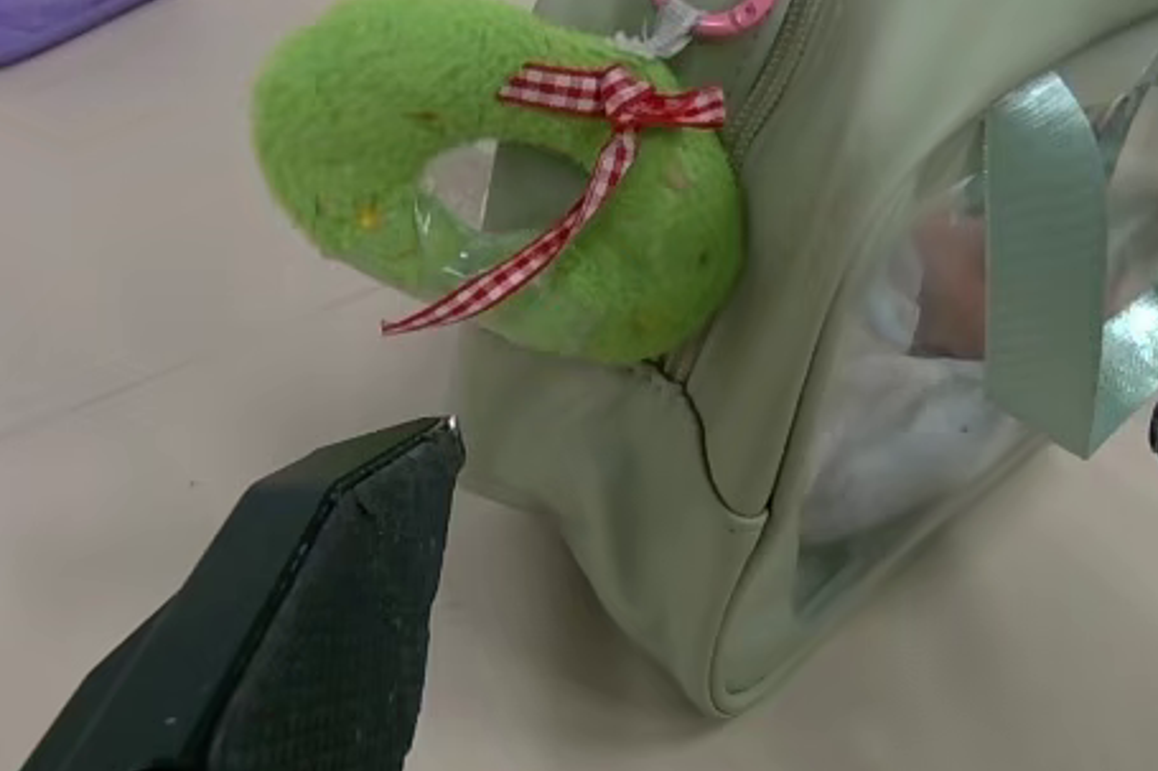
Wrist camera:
teleop here, will the fuzzy lime-green plush keychain fit between the pads at 100mm open? Yes.
What's nearer the camera in this picture, the strap at pixel column 1070, row 372 or the red-and-white ribbon? Use a full sentence. Between the strap at pixel column 1070, row 372 and the red-and-white ribbon, the one that comes first in depth is the red-and-white ribbon.
Please tell me the depth of the fuzzy lime-green plush keychain as seen from the camera. Use a full sentence. The fuzzy lime-green plush keychain appears at a camera distance of 158mm.
Could you tell me how far apart the fuzzy lime-green plush keychain at pixel column 398, row 80 and the red-and-white ribbon at pixel column 612, row 92 really are? Use a full sentence. Measured in 3D, the distance from the fuzzy lime-green plush keychain at pixel column 398, row 80 to the red-and-white ribbon at pixel column 612, row 92 is 34mm.
